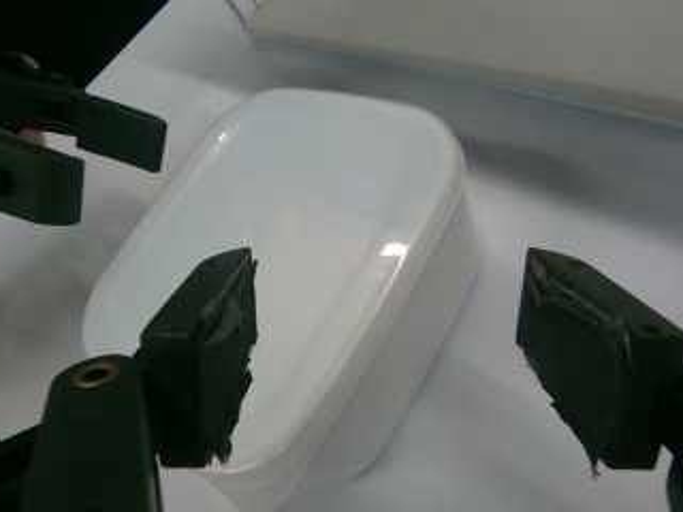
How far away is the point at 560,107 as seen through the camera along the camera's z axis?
7.78 inches

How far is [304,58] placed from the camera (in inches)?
11.94

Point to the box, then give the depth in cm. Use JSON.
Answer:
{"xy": [304, 267], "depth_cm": 13.7}

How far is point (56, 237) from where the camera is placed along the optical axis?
330mm

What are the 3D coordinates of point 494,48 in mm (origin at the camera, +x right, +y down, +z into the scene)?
(71, -97, 214)

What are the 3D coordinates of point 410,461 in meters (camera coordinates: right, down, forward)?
(0.024, 0.071, 0.159)

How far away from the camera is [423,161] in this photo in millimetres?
136

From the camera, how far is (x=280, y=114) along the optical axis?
0.18m

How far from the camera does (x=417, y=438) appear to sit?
162 millimetres

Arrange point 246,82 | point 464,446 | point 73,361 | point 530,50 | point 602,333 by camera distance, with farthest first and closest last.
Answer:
point 246,82
point 73,361
point 530,50
point 464,446
point 602,333

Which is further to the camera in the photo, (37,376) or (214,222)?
(37,376)

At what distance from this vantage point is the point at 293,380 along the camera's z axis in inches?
4.70

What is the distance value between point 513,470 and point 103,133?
20.8cm

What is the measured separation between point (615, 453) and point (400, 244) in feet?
0.23

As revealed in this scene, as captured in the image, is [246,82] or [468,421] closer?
[468,421]

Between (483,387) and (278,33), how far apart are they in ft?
0.85

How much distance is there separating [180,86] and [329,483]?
0.31m

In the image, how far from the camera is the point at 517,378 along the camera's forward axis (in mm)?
156
